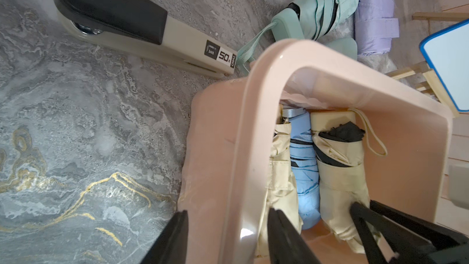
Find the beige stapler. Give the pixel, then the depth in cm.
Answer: (123, 17), 12.9 cm
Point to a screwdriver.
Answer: I don't see a screwdriver.
